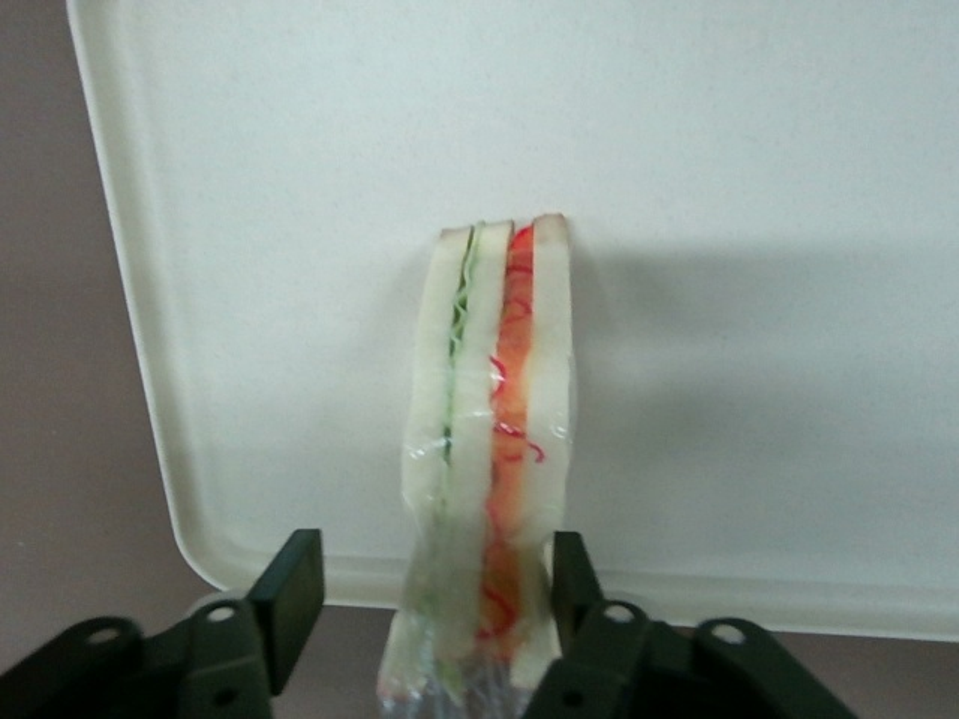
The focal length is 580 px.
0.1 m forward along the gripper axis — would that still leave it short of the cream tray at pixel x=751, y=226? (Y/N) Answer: N.
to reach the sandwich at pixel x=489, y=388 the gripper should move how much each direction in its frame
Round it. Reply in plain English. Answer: Approximately 0.01 m right, 0.05 m up and 0.00 m back.
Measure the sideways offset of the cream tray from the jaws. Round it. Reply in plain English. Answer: Around 0.11 m right.
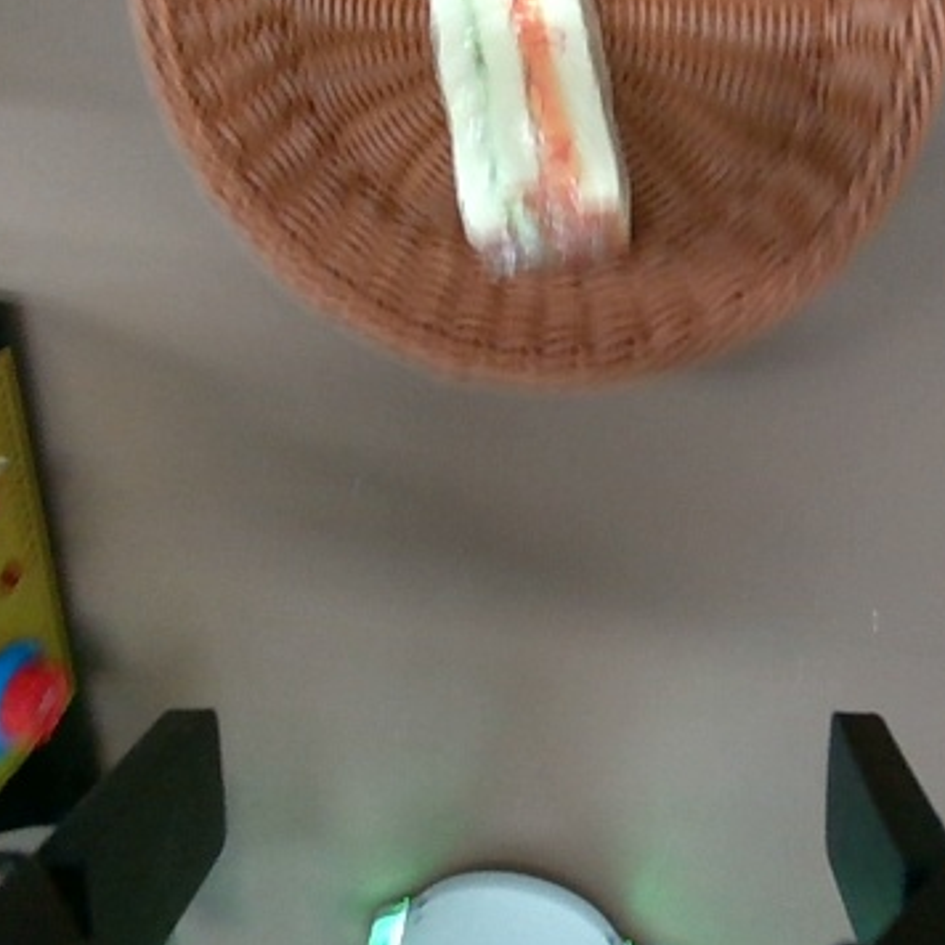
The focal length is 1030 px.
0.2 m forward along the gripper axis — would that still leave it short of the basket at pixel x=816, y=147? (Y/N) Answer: Y.
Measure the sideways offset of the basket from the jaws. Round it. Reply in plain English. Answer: Around 0.10 m right.
